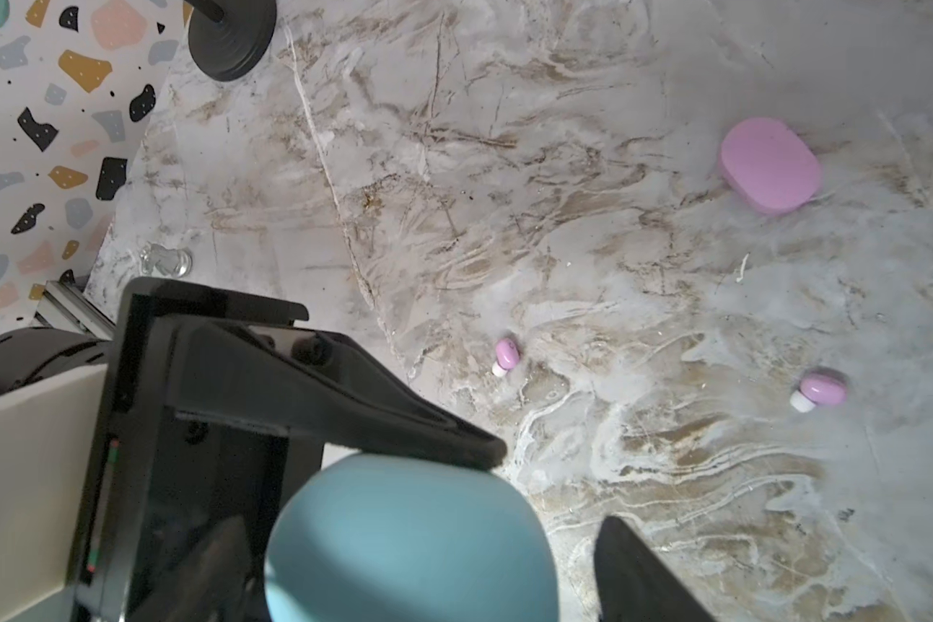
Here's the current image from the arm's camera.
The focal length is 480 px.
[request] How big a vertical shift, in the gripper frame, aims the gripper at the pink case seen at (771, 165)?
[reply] up 0.5 centimetres
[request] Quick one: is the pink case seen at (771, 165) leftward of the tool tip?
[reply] no
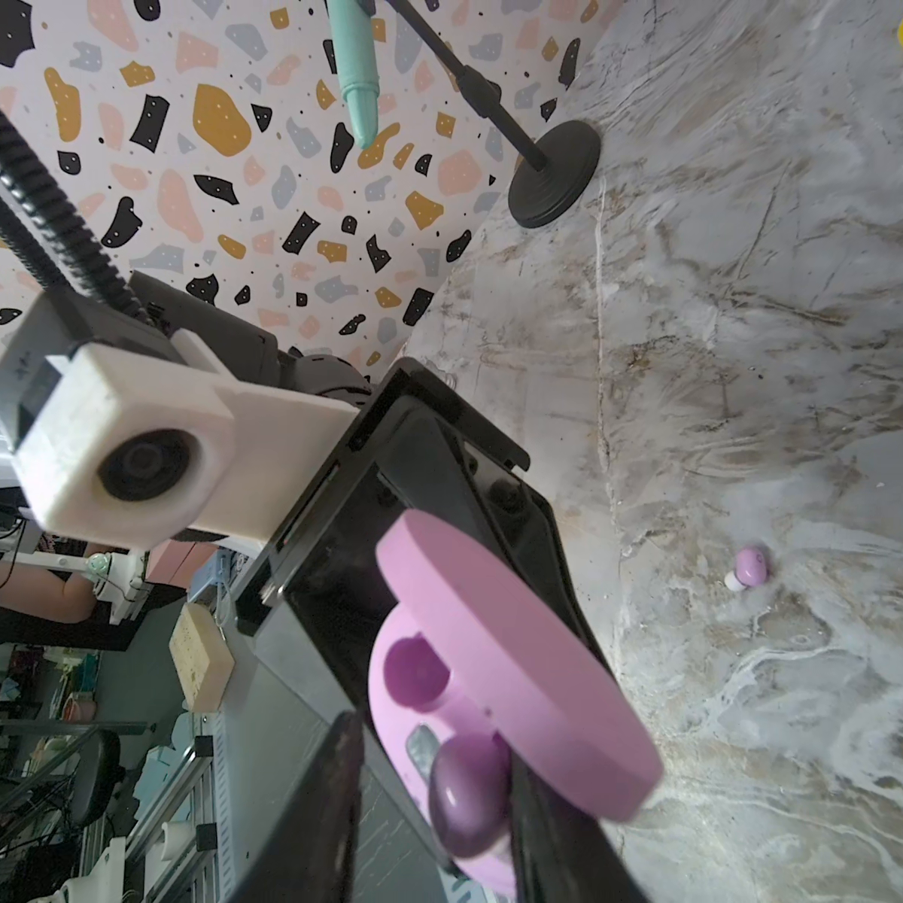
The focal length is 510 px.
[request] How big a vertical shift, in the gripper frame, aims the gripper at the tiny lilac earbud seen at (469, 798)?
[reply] down 1.0 centimetres
